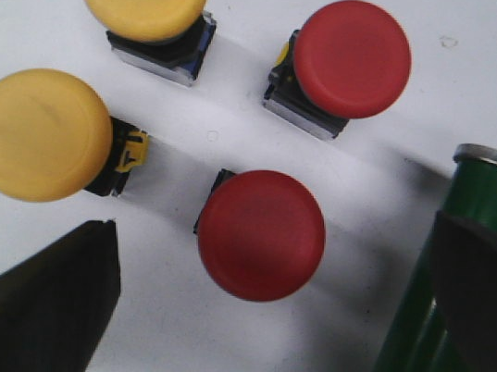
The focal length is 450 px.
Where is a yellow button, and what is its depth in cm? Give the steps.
Position in the image: (44, 125)
Endpoints: (44, 69), (44, 200)
Size in pixels = 200 - 69 = 131 px
True size ~ 3.8 cm
Distance from the camera = focal length * true size / size in pixels = 450 * 3.8 / 131 = 13.1 cm
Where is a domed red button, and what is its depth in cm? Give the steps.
Position in the image: (260, 225)
Endpoints: (261, 170), (261, 300)
Size in pixels = 300 - 170 = 130 px
True size ~ 3.8 cm
Distance from the camera = focal length * true size / size in pixels = 450 * 3.8 / 130 = 13.2 cm
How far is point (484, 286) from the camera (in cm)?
8.5
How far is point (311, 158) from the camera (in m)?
0.218
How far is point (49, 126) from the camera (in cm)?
13.0
